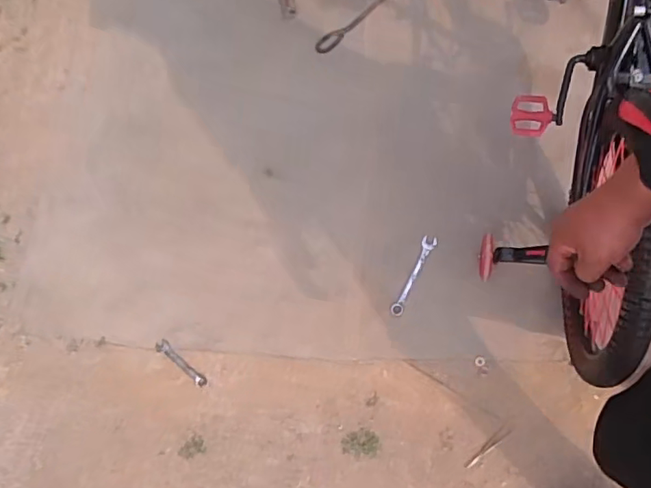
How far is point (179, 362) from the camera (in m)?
1.219
